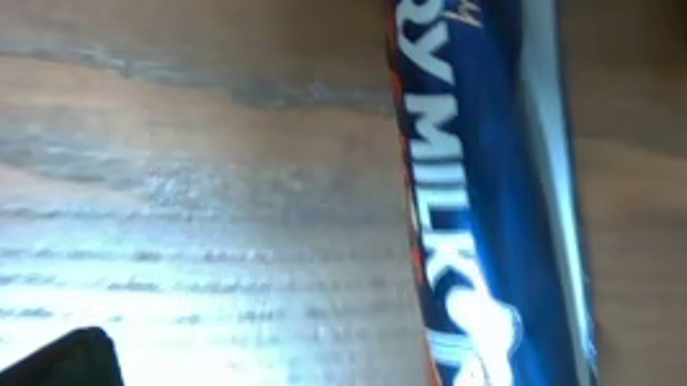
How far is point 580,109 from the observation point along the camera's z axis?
158mm

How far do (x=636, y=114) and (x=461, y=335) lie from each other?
5.7 cm

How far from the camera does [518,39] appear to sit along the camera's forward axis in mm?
130

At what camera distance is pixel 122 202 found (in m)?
0.161

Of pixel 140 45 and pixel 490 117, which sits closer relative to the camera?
pixel 490 117

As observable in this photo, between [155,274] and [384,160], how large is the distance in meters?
0.047

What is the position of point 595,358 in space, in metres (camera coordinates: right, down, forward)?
(0.050, 0.032, 0.163)

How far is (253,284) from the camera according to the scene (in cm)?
16.5

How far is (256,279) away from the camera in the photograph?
0.164 metres

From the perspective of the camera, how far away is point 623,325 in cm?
16.7

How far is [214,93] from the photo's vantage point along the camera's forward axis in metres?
0.157

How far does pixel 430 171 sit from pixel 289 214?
0.037 meters

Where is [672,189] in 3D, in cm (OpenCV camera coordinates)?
(6.6, 0.0, 16.2)

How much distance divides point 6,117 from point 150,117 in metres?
0.025

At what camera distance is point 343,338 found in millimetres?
167

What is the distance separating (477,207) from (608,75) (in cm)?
4.6

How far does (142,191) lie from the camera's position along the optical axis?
16.1 cm

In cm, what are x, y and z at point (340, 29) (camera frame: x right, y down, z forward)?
(0.0, -3.0, 15.5)

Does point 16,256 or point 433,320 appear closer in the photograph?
point 433,320

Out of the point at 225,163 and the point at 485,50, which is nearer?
the point at 485,50

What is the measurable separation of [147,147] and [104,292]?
2.8cm
